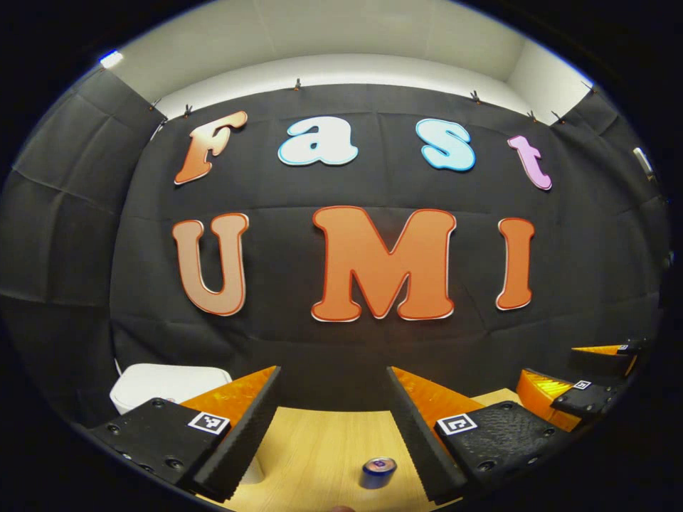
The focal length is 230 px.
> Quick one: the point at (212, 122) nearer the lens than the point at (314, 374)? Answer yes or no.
no
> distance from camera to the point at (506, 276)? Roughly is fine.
547 mm
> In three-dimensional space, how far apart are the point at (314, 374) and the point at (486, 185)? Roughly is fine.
830 mm
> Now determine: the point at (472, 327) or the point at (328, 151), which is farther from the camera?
the point at (328, 151)
